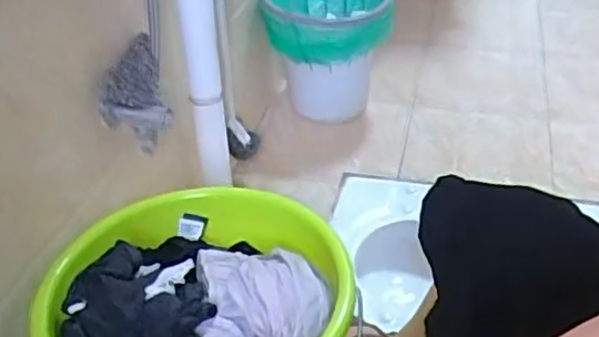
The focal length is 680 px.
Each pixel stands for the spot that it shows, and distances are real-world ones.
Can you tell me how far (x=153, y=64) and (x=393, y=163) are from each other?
0.616 m

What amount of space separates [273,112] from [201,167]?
1.276 ft

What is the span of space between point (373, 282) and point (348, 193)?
166mm

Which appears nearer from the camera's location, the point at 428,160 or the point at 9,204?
the point at 9,204

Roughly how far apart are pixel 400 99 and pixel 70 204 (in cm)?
90.5

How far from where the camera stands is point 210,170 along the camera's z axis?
106.4 centimetres

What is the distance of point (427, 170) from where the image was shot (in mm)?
1361

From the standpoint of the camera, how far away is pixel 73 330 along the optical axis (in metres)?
0.653

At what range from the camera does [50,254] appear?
77.1 cm

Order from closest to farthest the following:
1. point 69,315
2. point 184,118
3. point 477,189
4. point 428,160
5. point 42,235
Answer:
point 477,189, point 69,315, point 42,235, point 184,118, point 428,160

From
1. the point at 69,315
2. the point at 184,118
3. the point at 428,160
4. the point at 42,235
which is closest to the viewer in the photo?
the point at 69,315

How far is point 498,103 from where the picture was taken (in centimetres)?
149.2

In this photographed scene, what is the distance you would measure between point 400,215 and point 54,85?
2.220 ft

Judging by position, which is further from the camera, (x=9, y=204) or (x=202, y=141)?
(x=202, y=141)

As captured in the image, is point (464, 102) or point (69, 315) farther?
point (464, 102)

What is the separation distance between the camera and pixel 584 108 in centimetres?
145.1

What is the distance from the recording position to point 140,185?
3.365ft

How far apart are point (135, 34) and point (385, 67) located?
83.1 cm

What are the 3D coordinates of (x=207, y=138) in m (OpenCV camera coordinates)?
(-0.137, -0.047, 1.045)

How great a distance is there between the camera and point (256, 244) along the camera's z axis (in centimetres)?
84.8

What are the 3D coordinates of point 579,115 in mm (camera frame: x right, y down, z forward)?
(597, -112, 1420)

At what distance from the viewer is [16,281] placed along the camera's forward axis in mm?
725

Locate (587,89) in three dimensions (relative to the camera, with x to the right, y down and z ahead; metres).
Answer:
(0.668, -0.183, 1.542)
